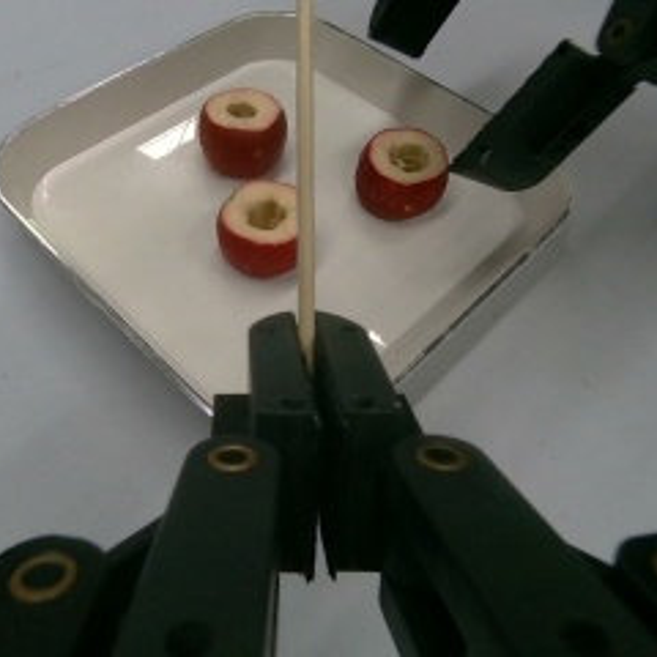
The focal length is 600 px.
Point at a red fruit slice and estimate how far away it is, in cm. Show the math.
Location: (403, 162)
Edges: (357, 175), (447, 175)
Span in the image = 447 - 357 = 90 px
True span ~ 2.8 cm
Distance = focal length * true span / span in the image = 600 * 2.8 / 90 = 18.7 cm
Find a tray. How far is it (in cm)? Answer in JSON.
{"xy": [105, 184], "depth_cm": 21.0}
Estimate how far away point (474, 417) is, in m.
0.166
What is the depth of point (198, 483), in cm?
6.6
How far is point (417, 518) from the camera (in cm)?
6.3
